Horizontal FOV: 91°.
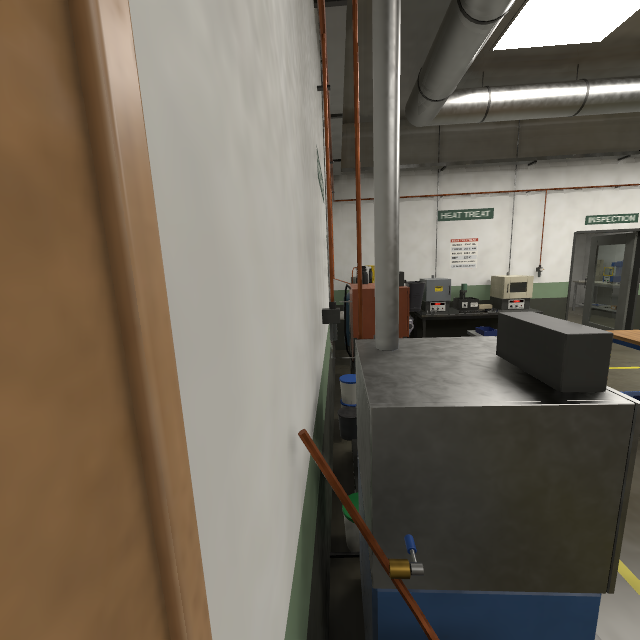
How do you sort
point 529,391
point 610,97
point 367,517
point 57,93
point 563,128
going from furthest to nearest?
point 563,128 → point 610,97 → point 367,517 → point 529,391 → point 57,93

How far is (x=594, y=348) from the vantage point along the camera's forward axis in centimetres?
82.2

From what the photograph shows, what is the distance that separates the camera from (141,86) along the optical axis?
0.516 feet

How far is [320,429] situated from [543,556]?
2.661 feet

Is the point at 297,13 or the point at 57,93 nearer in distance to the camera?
the point at 57,93

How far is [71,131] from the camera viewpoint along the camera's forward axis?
0.313 feet

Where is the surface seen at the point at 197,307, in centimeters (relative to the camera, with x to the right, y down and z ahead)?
(-8.3, -0.9, 21.2)

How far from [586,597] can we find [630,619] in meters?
1.166

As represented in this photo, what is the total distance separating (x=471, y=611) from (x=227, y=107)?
1342 mm

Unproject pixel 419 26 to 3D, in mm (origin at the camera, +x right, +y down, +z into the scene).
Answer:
(1046, -3085, 3277)

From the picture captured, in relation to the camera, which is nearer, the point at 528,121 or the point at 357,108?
the point at 357,108

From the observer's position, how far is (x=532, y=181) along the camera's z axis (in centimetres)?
552.3

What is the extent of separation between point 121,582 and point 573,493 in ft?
3.623

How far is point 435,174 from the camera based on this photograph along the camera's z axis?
5.589 metres

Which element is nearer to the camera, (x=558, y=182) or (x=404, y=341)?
(x=404, y=341)

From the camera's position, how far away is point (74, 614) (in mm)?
91

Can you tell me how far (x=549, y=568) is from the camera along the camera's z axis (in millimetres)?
880

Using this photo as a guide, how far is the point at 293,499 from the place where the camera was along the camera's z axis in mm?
585

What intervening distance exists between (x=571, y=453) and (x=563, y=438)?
4.9 centimetres

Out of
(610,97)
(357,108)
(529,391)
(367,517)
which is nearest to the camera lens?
(529,391)

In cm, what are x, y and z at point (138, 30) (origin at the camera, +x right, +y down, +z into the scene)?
(-9.1, -14.5, 15.6)

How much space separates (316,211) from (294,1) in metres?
0.766

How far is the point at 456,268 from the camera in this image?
5.867 metres
